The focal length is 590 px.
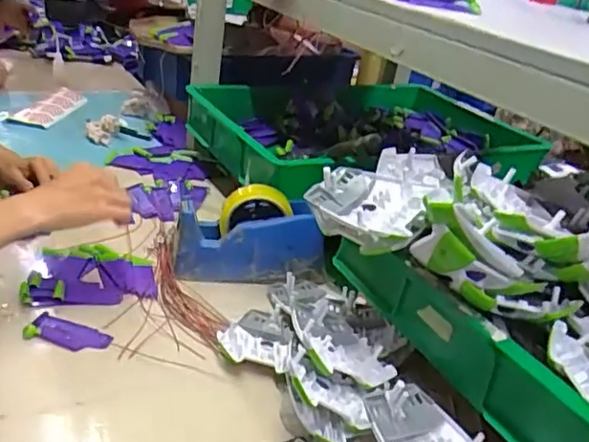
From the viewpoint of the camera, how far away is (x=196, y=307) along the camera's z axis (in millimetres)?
711

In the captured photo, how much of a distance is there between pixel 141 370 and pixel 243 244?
229 millimetres

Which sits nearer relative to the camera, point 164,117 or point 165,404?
point 165,404

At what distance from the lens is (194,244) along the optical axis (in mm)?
758

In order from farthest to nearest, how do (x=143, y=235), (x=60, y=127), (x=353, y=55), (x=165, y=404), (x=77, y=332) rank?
(x=353, y=55)
(x=60, y=127)
(x=143, y=235)
(x=77, y=332)
(x=165, y=404)

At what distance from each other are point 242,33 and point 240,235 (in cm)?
75.4

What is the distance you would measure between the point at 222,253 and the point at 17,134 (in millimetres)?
639

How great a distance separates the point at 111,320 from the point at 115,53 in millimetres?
1224

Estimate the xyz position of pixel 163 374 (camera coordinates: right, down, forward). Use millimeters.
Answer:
(-138, 162, 607)

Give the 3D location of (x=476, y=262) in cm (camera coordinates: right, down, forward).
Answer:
(14.3, 3.3, 47.6)

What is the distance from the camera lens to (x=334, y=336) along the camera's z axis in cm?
60.5

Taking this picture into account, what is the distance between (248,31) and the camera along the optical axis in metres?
1.387

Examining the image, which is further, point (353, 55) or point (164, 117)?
point (353, 55)

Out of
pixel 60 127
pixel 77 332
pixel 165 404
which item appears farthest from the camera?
pixel 60 127

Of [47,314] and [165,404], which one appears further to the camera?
[47,314]

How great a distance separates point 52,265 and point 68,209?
0.474ft

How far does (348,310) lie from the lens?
0.695m

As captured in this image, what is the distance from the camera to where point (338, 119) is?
42.82 inches

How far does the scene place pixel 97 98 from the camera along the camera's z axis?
1316 mm

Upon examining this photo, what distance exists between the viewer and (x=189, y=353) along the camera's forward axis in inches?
25.35

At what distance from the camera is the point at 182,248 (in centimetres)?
75.5

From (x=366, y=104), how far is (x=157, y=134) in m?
0.440

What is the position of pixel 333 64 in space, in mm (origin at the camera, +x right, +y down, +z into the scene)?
(86, -358, 1373)
